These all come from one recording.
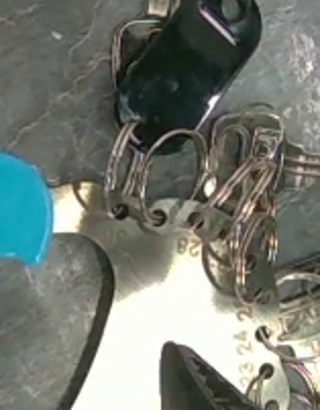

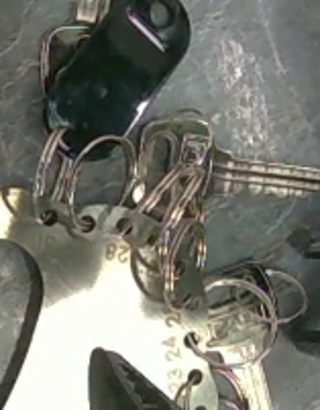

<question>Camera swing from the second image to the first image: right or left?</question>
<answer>Left</answer>
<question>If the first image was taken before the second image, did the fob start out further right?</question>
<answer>Yes</answer>
